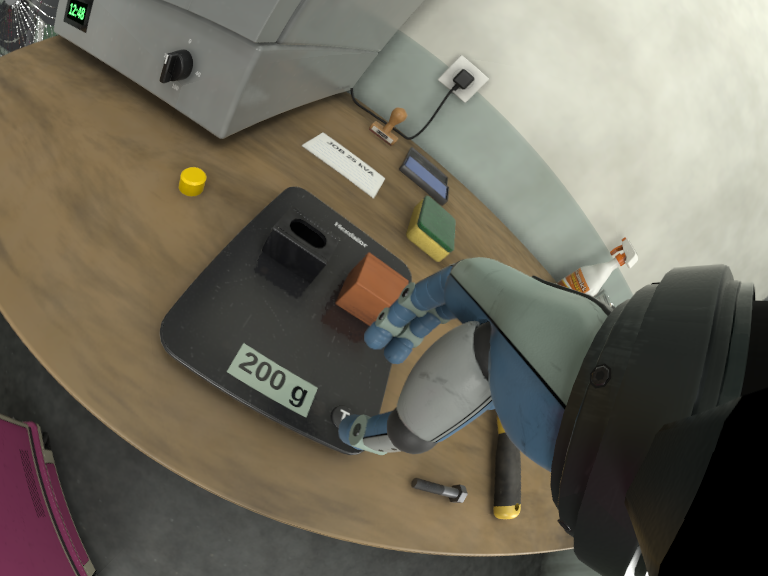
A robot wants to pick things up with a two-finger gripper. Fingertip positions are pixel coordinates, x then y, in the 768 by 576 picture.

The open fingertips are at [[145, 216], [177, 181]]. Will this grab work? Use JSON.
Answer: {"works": false, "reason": "finger_hits_object"}

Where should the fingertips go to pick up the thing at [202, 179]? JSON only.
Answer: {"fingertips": [[168, 181], [214, 189]]}

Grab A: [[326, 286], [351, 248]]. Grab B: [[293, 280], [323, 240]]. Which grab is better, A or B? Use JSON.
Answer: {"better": "B", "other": "slips"}

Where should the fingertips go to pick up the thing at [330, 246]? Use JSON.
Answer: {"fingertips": [[258, 236], [330, 269]]}

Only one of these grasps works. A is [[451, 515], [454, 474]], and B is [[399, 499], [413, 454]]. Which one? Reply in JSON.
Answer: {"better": "A", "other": "slips"}

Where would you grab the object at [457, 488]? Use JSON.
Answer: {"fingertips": [[432, 505], [438, 473]]}

